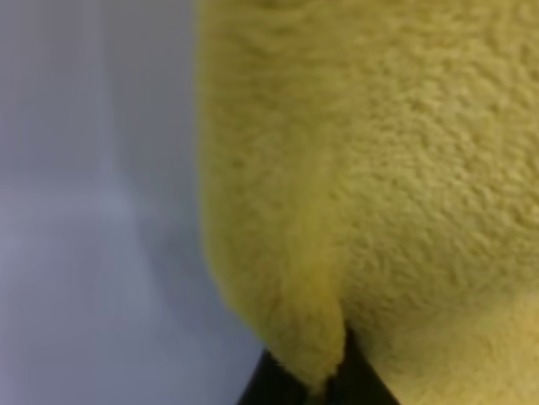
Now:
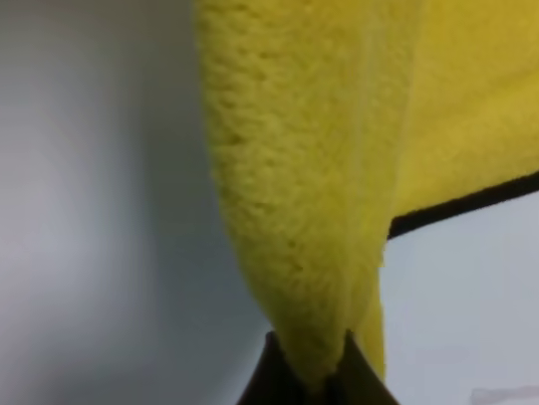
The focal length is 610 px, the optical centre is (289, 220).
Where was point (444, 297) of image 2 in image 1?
out of view
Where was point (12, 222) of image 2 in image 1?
out of view
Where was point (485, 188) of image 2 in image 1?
out of view
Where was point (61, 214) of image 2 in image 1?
out of view
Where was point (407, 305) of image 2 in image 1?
out of view
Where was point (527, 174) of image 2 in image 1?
out of view
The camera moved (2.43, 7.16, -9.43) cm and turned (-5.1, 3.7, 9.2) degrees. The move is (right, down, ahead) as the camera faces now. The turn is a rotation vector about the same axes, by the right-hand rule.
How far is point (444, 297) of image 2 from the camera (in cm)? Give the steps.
In image 1: out of view, so can't triangulate
Depth: about 27.3 cm
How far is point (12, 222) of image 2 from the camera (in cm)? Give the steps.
In image 1: out of view, so can't triangulate
Depth: about 22.0 cm
